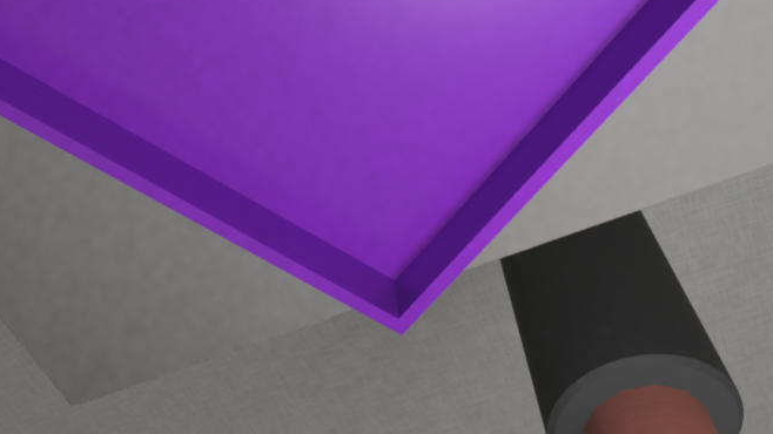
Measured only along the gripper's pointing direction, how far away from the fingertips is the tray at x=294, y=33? 25 cm
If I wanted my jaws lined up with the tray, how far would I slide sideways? left by 1 cm
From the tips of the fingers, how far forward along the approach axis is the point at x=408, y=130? 25 cm
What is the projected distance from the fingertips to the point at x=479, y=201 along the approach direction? 24 cm
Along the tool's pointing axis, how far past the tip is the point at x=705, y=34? 25 cm
